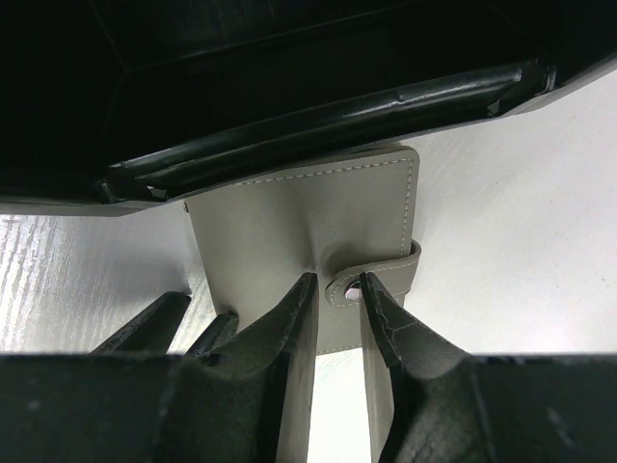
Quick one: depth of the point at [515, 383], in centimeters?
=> 3.2 cm
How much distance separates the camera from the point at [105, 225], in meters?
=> 0.151 m
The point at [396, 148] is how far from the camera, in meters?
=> 0.127 m
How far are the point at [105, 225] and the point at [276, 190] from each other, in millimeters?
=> 66 mm
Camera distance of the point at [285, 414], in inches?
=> 2.6 in
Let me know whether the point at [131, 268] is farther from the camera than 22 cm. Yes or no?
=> no
